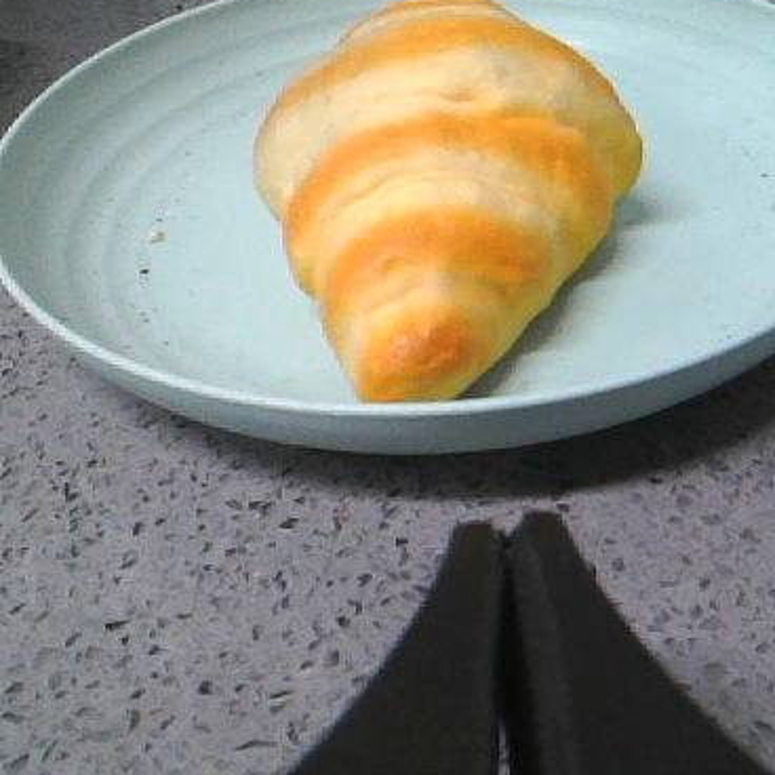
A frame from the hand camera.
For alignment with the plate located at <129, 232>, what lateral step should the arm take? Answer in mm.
left: 90
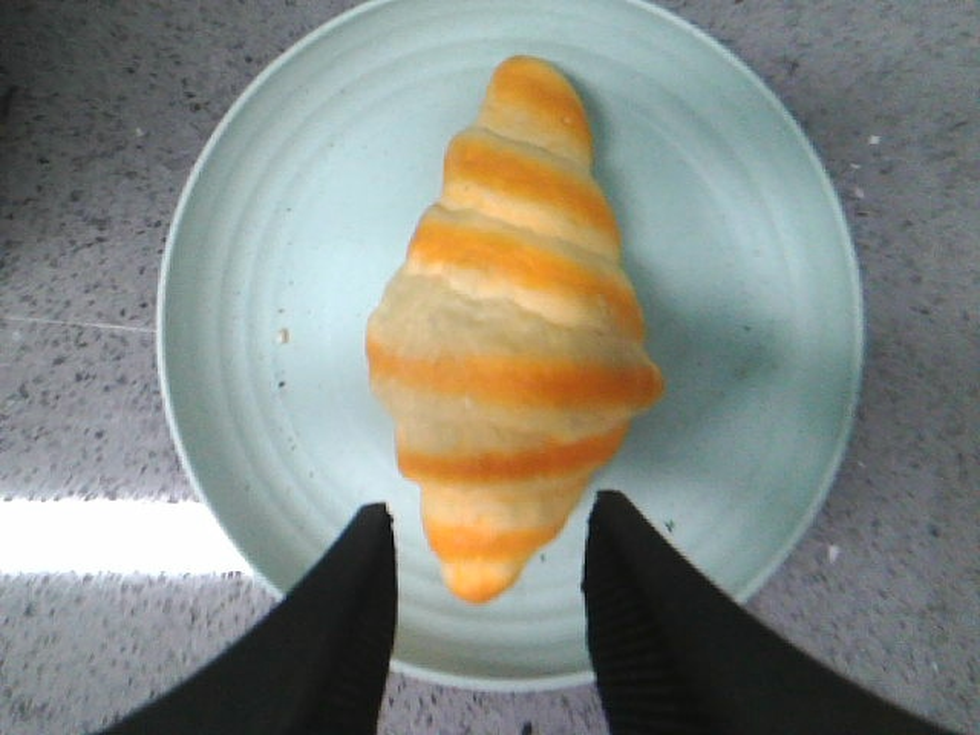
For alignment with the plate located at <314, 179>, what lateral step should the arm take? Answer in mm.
left: 55
